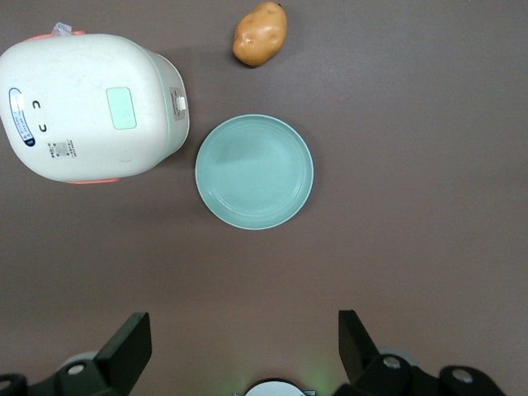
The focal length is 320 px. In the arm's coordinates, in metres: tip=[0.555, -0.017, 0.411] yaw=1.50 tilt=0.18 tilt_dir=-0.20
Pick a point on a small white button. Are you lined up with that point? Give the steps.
Small white button: pixel (180, 102)
Where the gripper would land: (267, 158)
Gap right in the image ≈ -0.119 m
Gap up in the image ≈ 0.095 m
Image right, in the arm's axes = (cos(yaw), sin(yaw)) = (cos(1.50), sin(1.50)) = (0.071, 0.997)
Image up, in the arm's axes = (-sin(yaw), cos(yaw)) = (-0.997, 0.071)
Move = gap right × image right + gap up × image up = -0.119 × (0.071, 0.997) + 0.095 × (-0.997, 0.071) = (-0.103, -0.112) m
Goal = tip + move = (0.555, -0.017) + (-0.103, -0.112) = (0.452, -0.129) m
Distance to move = √((-0.103)² + (-0.112)²) = 0.152 m
Lined up (within 0.02 m)? 0.152 ≥ 0.02, so no
